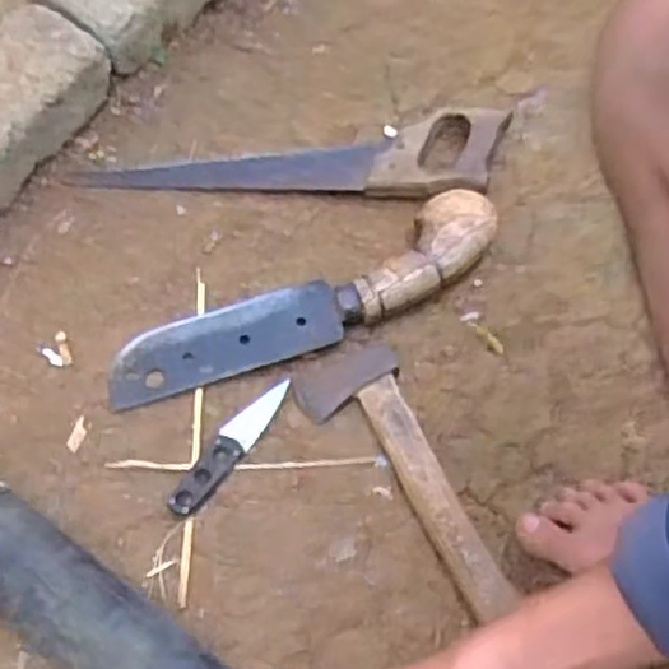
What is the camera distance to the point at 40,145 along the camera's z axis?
86.0cm

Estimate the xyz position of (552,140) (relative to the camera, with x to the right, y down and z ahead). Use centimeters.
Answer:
(21.1, -18.1, 88.8)

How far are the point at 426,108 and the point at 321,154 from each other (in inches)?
4.87

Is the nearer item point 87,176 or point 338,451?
point 338,451

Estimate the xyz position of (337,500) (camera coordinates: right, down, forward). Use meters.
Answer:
(0.002, 0.141, 0.713)

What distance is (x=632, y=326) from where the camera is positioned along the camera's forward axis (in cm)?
77.6

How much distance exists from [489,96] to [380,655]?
549 millimetres

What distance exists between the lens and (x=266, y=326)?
0.79 m

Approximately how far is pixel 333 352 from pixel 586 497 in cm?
25.1

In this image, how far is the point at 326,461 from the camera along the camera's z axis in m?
0.73

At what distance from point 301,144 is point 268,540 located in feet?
1.32

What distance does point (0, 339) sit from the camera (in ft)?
2.61

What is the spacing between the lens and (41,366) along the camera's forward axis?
0.78 metres

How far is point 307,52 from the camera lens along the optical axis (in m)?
0.95

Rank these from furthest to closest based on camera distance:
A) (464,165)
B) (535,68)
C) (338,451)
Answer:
(535,68)
(464,165)
(338,451)

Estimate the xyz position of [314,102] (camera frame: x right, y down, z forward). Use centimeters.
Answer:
(-2.1, -22.4, 91.9)

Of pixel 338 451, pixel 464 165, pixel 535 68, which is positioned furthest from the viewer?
pixel 535 68

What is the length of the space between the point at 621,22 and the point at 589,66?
1.768ft

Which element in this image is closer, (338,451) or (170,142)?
(338,451)

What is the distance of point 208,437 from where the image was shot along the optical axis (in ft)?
2.42

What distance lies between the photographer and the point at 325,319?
2.559 feet

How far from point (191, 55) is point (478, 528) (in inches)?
22.06
